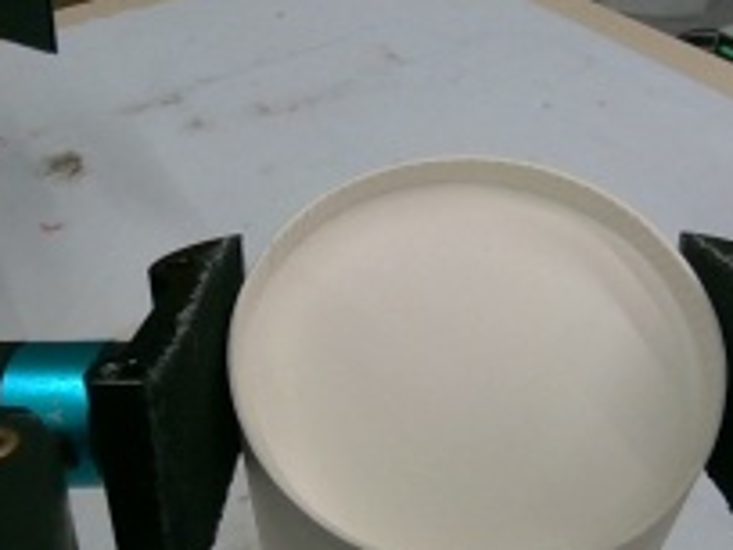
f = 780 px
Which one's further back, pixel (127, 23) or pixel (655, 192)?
pixel (127, 23)
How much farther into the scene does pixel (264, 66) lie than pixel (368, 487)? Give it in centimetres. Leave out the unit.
41.3
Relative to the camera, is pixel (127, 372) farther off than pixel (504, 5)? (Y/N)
N
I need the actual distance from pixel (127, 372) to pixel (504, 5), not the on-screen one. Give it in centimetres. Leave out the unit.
53.3
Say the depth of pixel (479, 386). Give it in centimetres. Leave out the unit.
8.9
